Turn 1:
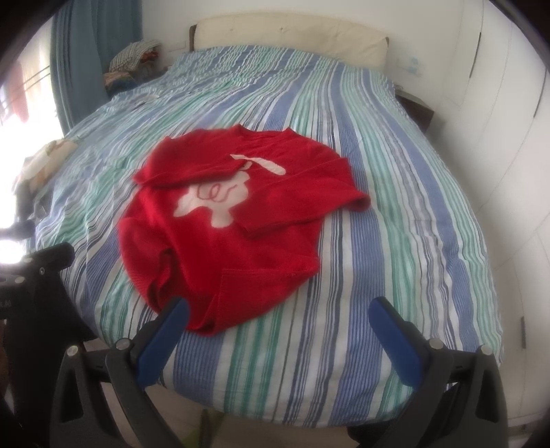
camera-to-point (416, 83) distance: 1.215 m
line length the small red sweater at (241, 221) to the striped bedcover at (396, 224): 0.271 m
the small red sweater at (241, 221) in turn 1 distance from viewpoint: 0.304 m
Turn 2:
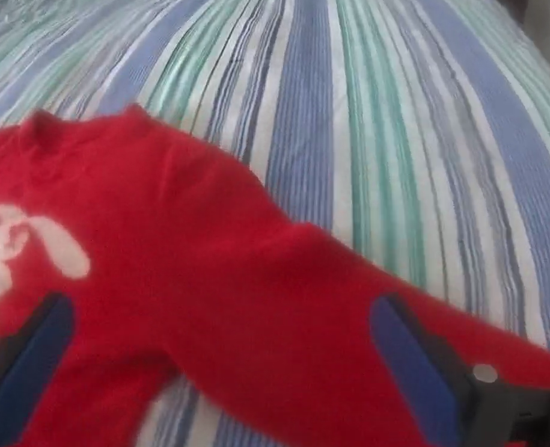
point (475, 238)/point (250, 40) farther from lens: Point (250, 40)
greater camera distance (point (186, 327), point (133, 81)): Point (133, 81)
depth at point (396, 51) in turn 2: 0.383 m
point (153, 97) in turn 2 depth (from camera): 0.352 m
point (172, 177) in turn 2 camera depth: 0.275 m
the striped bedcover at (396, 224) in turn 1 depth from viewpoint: 0.344 m
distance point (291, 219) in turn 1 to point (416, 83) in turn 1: 2.031 m
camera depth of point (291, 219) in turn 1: 0.312 m
